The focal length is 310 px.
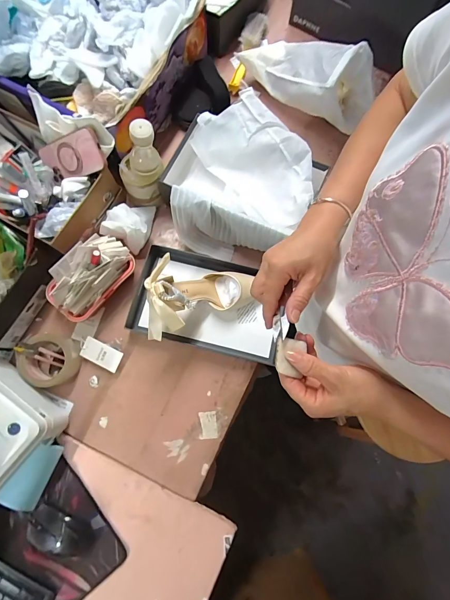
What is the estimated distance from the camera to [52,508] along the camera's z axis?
0.558m

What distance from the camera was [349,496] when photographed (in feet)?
3.931

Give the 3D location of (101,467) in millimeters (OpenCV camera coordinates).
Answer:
(-230, 312, 583)

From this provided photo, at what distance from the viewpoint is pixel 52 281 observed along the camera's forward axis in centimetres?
57.8

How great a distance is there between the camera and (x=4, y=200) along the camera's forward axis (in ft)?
1.807

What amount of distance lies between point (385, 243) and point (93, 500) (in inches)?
25.17

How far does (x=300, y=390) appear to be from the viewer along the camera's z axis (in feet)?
1.131

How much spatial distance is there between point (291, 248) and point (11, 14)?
65.8 cm

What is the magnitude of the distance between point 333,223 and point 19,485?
0.627m

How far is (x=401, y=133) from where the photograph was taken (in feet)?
0.903

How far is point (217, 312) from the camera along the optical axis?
0.639 m

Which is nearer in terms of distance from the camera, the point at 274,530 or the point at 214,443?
the point at 214,443

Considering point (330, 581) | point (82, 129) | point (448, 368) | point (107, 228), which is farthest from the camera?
point (330, 581)

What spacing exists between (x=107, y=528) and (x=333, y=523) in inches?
37.73

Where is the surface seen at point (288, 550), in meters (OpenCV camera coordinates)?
(0.227, 0.888, 1.111)

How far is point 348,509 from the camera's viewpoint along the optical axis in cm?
118.9

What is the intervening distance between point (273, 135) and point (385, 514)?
54.22 inches

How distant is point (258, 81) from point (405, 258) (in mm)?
673

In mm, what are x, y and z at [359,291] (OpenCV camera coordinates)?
(142, -9, 326)

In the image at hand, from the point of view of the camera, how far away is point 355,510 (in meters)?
1.187

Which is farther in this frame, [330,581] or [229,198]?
[330,581]

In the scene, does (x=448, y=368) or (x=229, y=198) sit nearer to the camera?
(x=448, y=368)

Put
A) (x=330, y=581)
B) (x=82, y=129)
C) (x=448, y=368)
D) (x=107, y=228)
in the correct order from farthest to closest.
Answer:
1. (x=330, y=581)
2. (x=107, y=228)
3. (x=82, y=129)
4. (x=448, y=368)
